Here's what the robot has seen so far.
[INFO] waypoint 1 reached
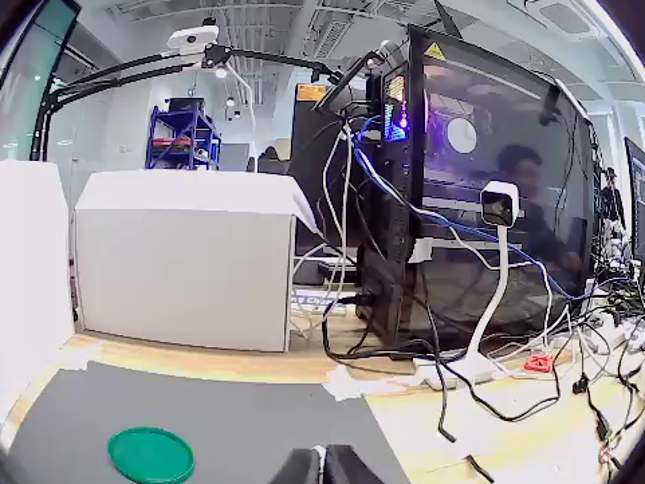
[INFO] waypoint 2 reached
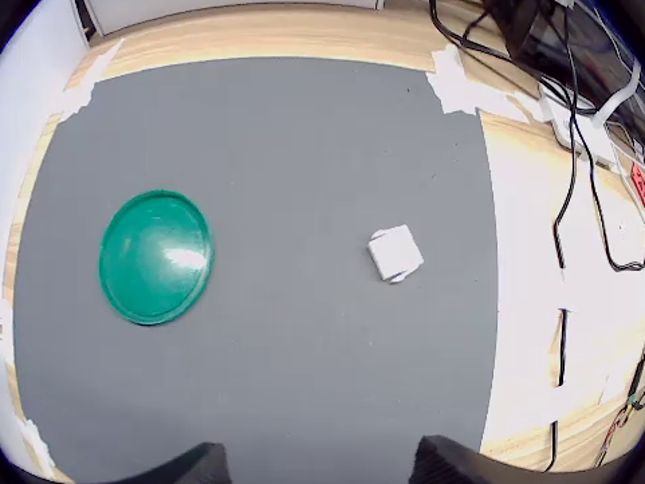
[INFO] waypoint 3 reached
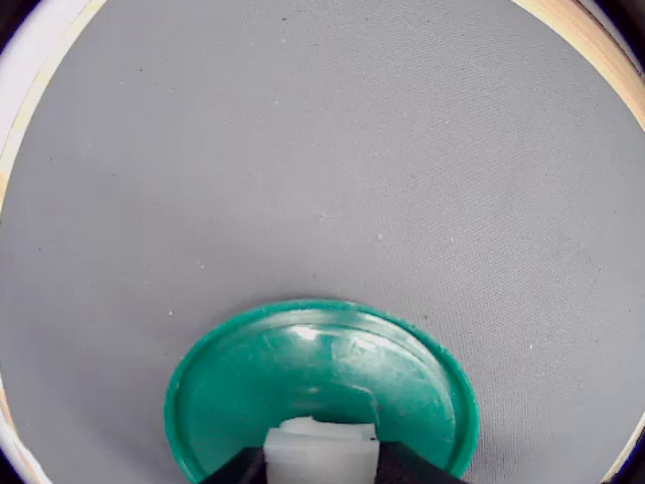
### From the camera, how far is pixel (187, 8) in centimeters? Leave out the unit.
9.7

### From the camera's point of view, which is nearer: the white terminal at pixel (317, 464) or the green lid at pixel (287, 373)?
white terminal

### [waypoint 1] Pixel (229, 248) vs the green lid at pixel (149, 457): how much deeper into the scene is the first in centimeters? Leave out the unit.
24.7

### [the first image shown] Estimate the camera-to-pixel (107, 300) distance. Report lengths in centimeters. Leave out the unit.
46.8

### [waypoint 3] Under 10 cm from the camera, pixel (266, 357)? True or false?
True.

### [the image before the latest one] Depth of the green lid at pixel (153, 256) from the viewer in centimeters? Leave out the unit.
21.7

